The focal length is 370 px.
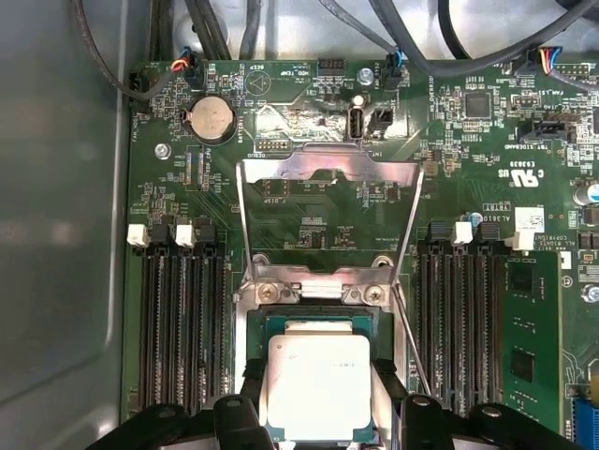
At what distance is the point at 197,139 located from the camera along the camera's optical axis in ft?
0.57

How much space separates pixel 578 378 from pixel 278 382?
13.2 centimetres

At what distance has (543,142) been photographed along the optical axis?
169 mm

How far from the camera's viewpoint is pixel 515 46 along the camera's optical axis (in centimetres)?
16.3

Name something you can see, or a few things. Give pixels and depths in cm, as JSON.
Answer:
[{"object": "chip", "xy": [318, 383], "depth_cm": 15.5}]

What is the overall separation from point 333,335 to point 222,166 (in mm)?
91

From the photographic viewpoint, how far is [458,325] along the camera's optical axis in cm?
16.2

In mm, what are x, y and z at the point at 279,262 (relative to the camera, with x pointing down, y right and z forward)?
(15, -8, 169)

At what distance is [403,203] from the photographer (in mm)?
169

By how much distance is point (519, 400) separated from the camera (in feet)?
0.48

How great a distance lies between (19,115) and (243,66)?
0.10m

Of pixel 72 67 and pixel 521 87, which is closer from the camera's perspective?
pixel 72 67

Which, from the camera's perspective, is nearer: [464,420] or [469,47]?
[464,420]

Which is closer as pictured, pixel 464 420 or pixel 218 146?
pixel 464 420

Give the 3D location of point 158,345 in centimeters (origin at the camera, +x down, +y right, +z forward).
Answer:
(5.3, -6.3, 16.7)

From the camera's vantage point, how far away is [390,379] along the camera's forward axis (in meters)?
0.14

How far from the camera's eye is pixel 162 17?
192 mm

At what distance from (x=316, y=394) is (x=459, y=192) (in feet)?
0.36
